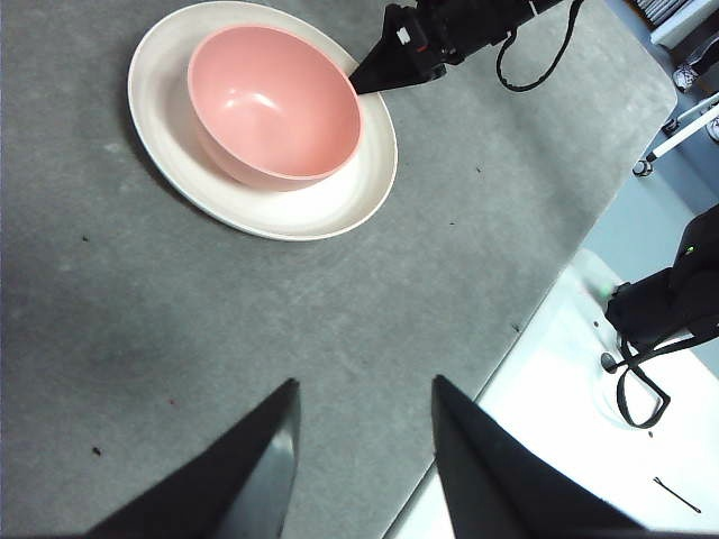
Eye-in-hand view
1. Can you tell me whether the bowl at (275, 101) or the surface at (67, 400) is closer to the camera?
surface at (67, 400)
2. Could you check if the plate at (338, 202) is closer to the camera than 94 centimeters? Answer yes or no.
Yes
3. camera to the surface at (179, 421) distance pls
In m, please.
0.291
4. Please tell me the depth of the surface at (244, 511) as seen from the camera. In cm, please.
8.2
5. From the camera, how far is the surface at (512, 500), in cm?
7.3
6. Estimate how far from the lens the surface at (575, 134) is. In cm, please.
61.9
